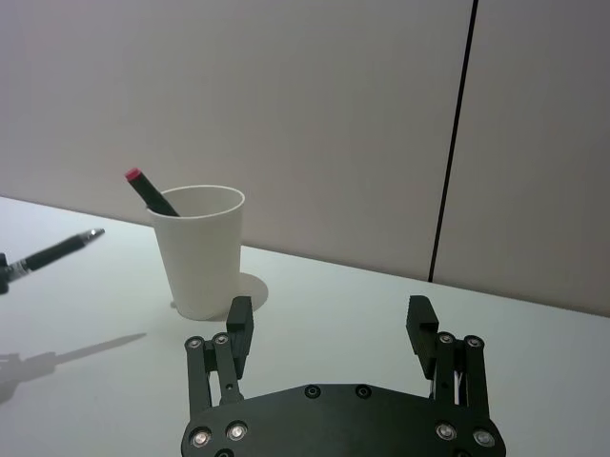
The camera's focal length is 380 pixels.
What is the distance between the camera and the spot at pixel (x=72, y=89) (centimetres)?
51.9
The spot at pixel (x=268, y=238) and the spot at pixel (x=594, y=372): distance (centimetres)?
36.6
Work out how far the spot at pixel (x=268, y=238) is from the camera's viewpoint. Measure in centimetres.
50.1
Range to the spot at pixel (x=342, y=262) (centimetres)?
47.3
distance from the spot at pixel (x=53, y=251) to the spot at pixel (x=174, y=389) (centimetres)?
13.6
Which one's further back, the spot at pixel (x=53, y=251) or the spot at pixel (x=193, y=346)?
spot at pixel (x=53, y=251)
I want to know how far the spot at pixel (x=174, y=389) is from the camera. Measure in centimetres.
28.4
